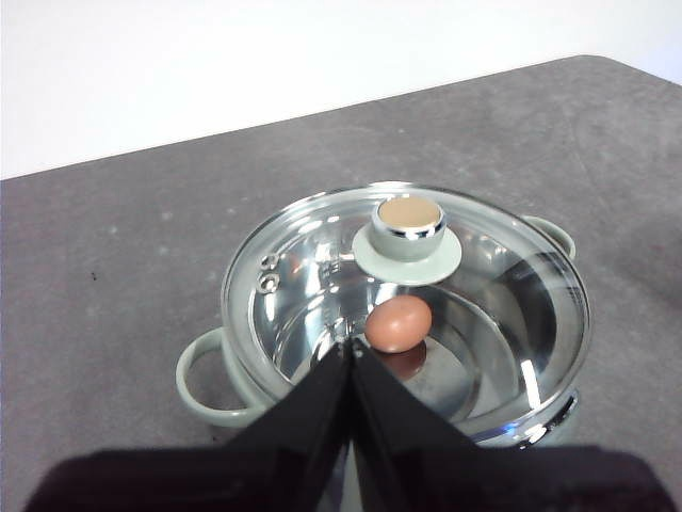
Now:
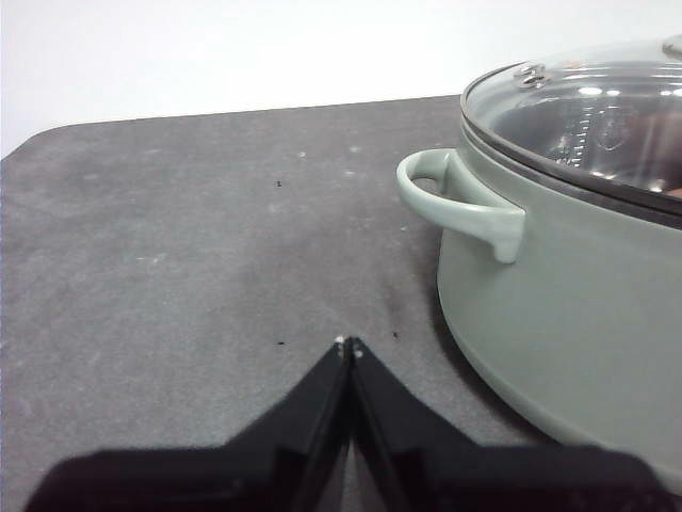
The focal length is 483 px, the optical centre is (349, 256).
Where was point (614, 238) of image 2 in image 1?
hidden
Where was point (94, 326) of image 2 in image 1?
out of view
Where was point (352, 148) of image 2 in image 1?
[163, 215]
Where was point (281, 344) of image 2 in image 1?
hidden
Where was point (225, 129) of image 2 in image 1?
[25, 202]
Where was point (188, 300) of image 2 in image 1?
[24, 445]
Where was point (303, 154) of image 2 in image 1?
[114, 229]
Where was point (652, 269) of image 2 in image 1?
hidden
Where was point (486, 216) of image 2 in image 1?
[239, 416]
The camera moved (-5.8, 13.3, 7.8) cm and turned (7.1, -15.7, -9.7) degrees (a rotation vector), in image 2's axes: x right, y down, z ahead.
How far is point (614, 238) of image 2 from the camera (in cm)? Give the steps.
Same point in image 1: hidden, so can't triangulate
Depth ~ 16.4 cm
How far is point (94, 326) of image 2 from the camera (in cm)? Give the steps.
Same point in image 1: out of view, so can't triangulate
Depth ~ 32.6 cm
